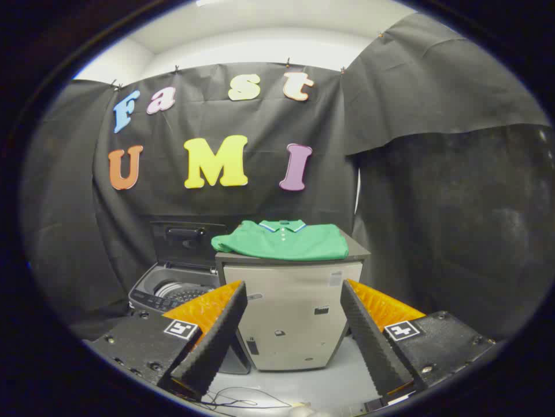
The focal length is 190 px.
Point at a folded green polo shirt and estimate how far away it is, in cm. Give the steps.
Position in the image: (284, 241)
Opposite edges: (211, 240), (346, 240)
Apparent size = 346 − 211 = 135 px
True size ≈ 36.7 cm
Depth = focal length × true size ÷ apparent size = 190 × 36.7 ÷ 135 = 51.7 cm
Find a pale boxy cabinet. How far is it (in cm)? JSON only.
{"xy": [293, 313], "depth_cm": 48.6}
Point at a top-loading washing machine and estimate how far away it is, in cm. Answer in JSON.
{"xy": [169, 290], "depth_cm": 55.9}
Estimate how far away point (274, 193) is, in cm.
104.0
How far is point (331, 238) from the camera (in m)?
0.53
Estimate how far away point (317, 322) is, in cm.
51.0
